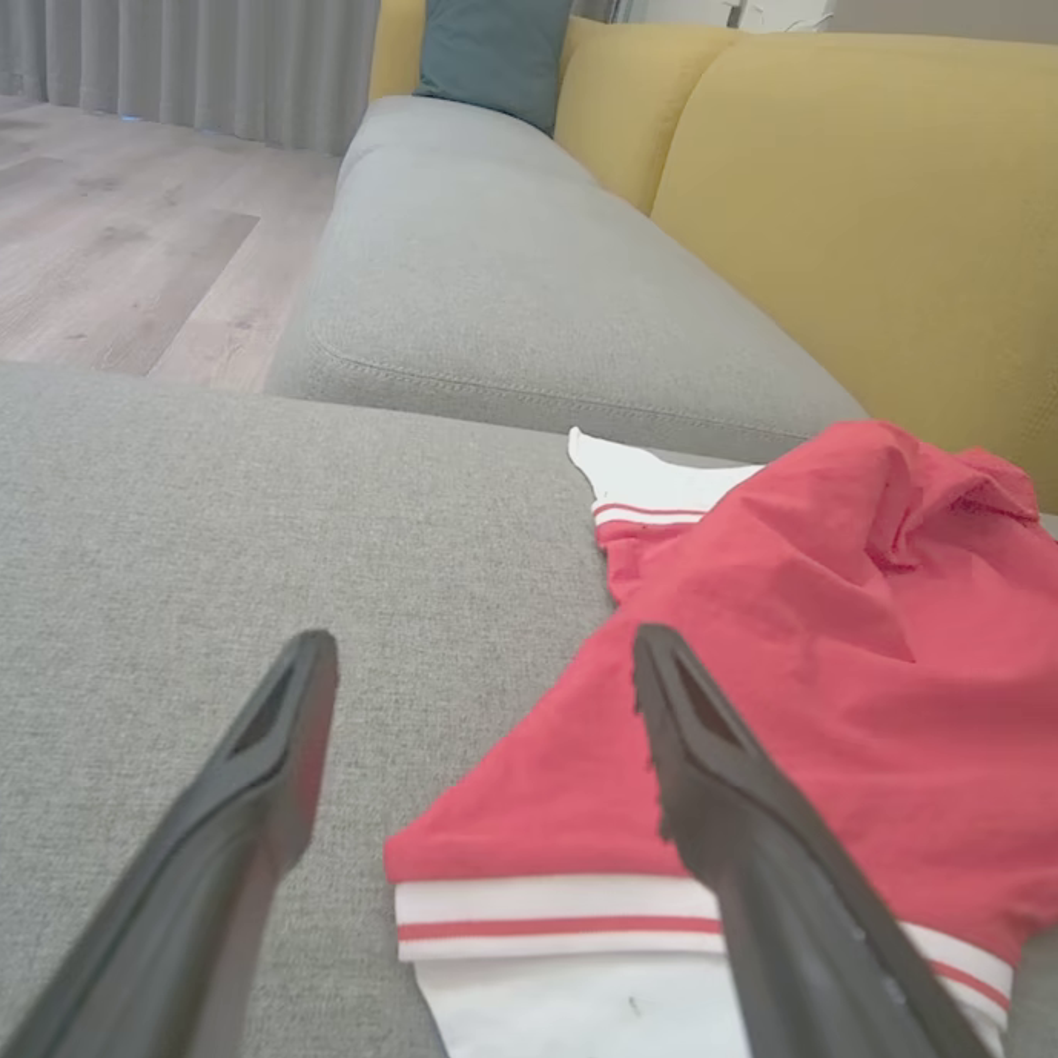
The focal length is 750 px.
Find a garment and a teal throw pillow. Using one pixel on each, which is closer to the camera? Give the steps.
Garment: at (1057, 757), depth: about 26.3 cm
Teal throw pillow: at (490, 48), depth: about 227.7 cm
Comparison: 26.3 < 227.7
Closer: garment
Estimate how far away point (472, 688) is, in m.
0.244
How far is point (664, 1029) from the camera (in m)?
0.169
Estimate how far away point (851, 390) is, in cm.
80.7
